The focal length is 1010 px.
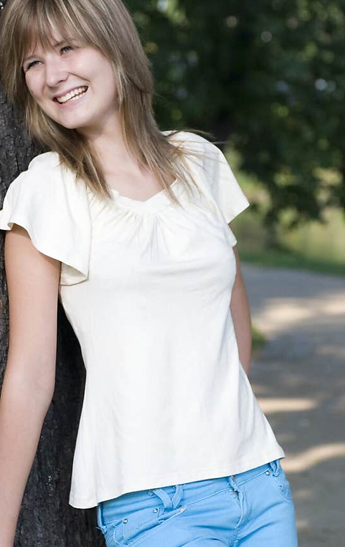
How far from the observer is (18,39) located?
2.28 m

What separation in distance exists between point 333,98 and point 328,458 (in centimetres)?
368

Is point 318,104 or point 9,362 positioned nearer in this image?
point 9,362

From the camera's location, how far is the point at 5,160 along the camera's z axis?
7.71 feet

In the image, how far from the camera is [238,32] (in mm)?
8536

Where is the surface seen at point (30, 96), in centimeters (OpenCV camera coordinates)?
(-34, -42, 238)

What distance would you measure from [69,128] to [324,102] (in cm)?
706

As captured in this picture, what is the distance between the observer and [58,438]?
2.42 m

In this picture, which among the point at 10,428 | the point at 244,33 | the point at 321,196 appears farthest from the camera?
the point at 321,196

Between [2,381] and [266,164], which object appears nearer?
[2,381]

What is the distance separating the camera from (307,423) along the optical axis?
763cm

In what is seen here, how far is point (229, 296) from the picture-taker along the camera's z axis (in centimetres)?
229

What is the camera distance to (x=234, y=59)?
28.8ft

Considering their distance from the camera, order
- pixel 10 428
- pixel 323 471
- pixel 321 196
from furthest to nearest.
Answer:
pixel 321 196 → pixel 323 471 → pixel 10 428

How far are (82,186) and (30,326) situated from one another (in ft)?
1.08

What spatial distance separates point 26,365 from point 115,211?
1.27 ft

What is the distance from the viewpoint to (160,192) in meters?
2.31

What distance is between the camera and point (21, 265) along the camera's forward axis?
6.99ft

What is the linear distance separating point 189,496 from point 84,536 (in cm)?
47

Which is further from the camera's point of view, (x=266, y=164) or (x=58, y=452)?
(x=266, y=164)

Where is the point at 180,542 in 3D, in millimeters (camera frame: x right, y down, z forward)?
(16, 543, 2024)

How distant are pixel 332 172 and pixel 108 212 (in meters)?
7.88

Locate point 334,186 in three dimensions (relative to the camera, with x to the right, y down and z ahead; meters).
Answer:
(1.57, -0.84, 9.85)
